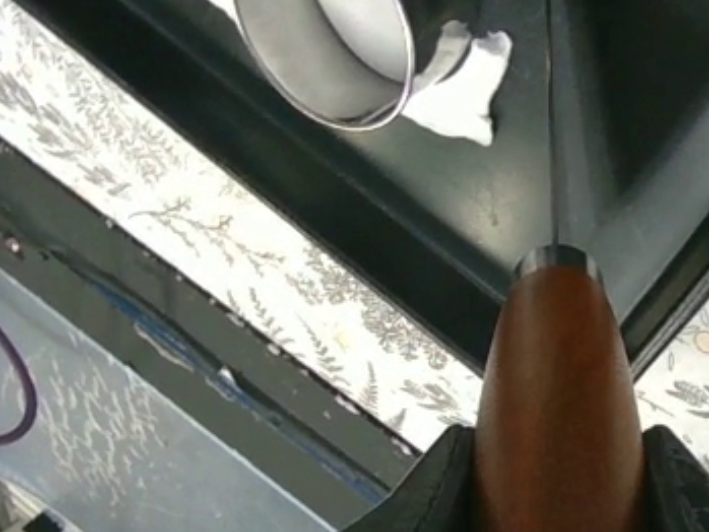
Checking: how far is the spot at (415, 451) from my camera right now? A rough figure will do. The spot at (415, 451) is at a depth of 17 in.
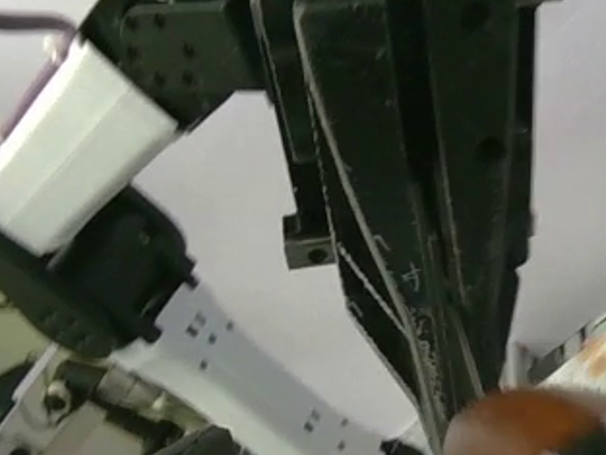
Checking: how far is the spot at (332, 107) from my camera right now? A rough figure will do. The spot at (332, 107) is at a depth of 8 in.
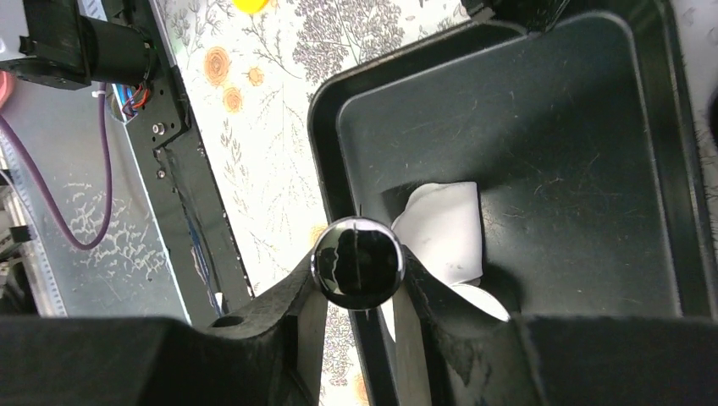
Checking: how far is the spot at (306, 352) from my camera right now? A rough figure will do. The spot at (306, 352) is at a depth of 3 in.
